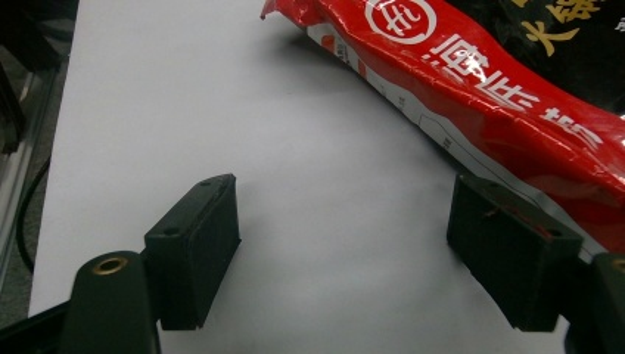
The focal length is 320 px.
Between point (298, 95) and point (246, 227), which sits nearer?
point (246, 227)

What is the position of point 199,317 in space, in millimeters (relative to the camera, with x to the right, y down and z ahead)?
(-24, 30, 68)

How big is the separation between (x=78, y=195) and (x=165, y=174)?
0.032m

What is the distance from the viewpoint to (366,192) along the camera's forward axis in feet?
0.382

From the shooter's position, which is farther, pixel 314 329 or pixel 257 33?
pixel 257 33

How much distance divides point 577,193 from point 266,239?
9.0cm

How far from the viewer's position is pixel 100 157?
0.416ft

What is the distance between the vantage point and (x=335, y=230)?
11.0 centimetres

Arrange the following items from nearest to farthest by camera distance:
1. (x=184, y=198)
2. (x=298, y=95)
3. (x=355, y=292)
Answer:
(x=184, y=198)
(x=355, y=292)
(x=298, y=95)

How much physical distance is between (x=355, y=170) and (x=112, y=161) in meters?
0.095

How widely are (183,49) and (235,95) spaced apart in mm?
42

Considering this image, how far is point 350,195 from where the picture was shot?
0.116m

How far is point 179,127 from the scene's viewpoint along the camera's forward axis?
132 mm

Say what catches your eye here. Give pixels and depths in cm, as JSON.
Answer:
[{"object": "red packet", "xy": [472, 89], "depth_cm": 9.9}, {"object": "desk", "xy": [221, 111], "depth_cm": 13.6}]

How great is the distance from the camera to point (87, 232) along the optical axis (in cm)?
11.2

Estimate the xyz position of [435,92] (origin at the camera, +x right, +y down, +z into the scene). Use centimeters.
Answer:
(3.8, -2.6, 9.9)

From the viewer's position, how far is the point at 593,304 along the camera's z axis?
5.8cm

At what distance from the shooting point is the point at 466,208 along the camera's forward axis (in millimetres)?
85
